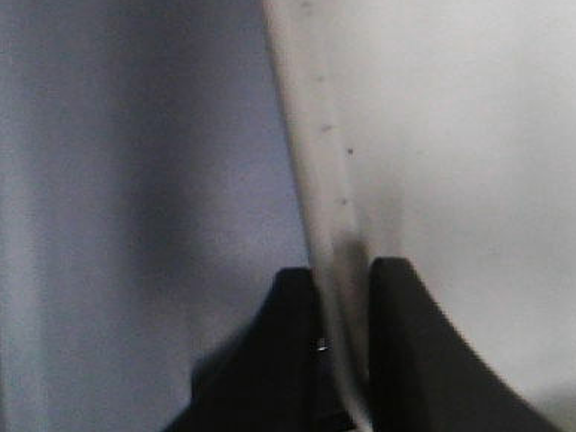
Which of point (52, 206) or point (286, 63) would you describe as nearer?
point (286, 63)

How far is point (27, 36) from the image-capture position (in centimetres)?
101.6

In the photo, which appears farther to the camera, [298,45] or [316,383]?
[298,45]

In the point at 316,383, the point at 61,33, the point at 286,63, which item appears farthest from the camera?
the point at 61,33

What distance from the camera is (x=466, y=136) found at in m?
0.151

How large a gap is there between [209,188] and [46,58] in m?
0.283

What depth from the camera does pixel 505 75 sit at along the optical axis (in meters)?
0.151

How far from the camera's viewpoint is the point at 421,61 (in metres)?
0.148

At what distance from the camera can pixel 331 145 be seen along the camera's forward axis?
145mm

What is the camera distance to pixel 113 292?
3.475 ft

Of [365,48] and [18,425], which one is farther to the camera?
[18,425]

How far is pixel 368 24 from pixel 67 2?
3.137 feet

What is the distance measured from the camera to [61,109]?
1024mm

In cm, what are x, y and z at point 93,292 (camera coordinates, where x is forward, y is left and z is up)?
(105.4, 26.6, -10.2)

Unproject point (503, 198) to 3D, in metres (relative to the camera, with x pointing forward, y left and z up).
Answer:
(0.152, -0.045, 0.003)

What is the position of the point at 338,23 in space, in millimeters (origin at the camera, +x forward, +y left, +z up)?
(146, -10, 39)

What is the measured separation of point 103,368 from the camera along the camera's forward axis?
1.072 metres

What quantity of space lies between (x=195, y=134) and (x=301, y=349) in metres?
0.960

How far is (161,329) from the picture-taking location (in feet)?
3.519

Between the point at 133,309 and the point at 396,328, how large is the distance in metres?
1.003

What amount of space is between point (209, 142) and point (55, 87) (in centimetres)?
22.0

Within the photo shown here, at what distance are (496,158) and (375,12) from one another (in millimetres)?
40

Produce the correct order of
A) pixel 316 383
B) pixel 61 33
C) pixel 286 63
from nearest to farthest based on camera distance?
pixel 316 383, pixel 286 63, pixel 61 33
